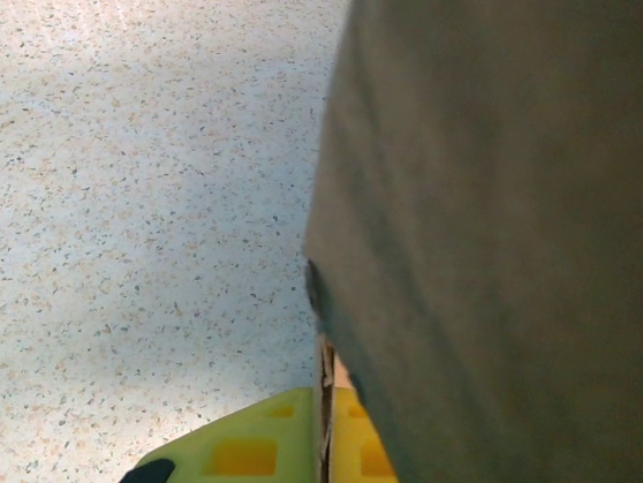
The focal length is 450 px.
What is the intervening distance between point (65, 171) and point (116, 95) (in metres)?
0.074

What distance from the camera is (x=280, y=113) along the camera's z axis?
35.1 cm

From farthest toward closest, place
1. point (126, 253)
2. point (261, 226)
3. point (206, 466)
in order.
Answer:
1. point (261, 226)
2. point (126, 253)
3. point (206, 466)

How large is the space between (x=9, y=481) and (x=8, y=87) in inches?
10.34

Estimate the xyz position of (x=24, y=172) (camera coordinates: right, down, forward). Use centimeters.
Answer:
(-19.6, -4.6, 29.1)

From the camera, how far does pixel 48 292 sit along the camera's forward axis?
259mm

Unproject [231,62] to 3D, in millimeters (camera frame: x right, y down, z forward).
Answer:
(-74, -146, 366)

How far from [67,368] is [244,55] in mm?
271

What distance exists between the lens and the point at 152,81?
344 mm

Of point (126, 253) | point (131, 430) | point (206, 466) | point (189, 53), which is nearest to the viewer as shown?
point (206, 466)

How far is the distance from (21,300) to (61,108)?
145 mm

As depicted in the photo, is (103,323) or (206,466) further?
(103,323)

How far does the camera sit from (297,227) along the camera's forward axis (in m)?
0.308

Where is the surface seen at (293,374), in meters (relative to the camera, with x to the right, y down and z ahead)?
(-0.017, 0.078, 0.262)

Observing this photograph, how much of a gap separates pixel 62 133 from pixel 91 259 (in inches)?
4.04

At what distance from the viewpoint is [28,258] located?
0.266m

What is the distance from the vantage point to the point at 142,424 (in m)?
0.236

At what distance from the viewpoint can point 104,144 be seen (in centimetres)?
31.1

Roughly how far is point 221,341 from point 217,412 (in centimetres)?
4.0

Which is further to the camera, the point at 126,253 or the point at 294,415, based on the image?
the point at 126,253

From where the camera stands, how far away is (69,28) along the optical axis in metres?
0.355

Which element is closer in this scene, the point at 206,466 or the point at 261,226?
the point at 206,466

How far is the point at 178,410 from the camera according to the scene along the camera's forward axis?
24.2 centimetres
